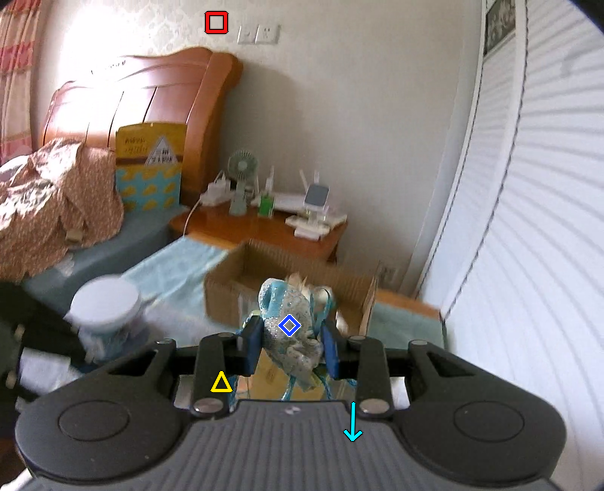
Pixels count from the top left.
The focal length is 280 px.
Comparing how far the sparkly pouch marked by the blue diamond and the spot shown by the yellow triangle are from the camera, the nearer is the spot shown by the yellow triangle.
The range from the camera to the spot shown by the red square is 85.6 cm.
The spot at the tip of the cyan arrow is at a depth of 4.7 cm.
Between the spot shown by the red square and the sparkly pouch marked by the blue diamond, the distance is 131.6 cm.
